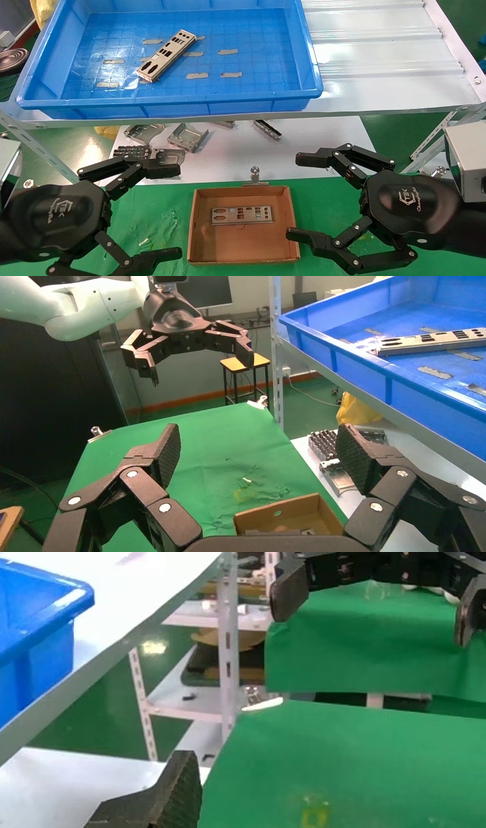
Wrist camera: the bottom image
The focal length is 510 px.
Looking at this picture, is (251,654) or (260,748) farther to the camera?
(251,654)

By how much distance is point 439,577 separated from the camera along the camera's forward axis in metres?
0.329

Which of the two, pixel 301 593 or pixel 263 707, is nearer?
pixel 301 593

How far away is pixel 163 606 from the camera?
21.69 inches

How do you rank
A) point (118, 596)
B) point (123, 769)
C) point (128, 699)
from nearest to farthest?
point (118, 596) < point (123, 769) < point (128, 699)

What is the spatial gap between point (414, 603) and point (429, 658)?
17.3cm

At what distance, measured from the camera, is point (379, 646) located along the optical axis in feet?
5.069

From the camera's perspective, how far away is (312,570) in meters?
0.336

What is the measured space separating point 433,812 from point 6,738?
1.806ft

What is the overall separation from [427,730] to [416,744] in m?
0.050

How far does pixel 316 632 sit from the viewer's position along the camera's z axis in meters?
1.569

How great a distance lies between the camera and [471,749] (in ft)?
2.663

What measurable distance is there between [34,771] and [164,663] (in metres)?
2.015

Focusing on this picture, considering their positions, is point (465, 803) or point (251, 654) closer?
point (465, 803)

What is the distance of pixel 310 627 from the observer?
5.131 ft

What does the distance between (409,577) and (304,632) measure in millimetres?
1244

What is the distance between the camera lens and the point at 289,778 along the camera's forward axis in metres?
0.769

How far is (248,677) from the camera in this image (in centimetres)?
180.2

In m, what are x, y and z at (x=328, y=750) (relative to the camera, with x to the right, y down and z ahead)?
(0.142, 0.100, 0.826)

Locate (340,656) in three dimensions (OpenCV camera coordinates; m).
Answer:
(0.306, -0.107, 1.590)

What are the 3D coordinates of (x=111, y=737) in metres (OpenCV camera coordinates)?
(-0.603, 0.225, 2.502)

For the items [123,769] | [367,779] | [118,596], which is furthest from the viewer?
[123,769]

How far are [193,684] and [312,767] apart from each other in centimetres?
118.9
